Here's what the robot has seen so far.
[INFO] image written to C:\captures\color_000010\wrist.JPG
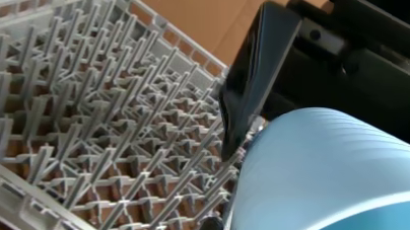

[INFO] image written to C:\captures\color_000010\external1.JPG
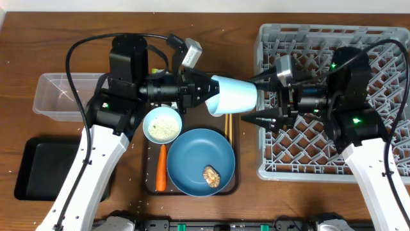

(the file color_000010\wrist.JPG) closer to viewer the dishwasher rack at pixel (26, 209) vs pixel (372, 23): Pixel (372, 23)
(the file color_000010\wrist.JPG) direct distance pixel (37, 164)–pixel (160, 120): 24.1 cm
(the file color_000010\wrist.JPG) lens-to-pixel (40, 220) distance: 35.2 cm
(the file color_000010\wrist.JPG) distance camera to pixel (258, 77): 13.2 cm
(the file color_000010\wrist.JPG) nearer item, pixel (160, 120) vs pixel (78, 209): Pixel (78, 209)
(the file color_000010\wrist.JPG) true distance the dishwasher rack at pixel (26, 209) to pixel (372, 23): 35.6 cm
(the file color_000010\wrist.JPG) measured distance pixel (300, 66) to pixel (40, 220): 31.6 cm
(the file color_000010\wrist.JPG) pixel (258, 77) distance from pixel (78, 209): 38.1 cm
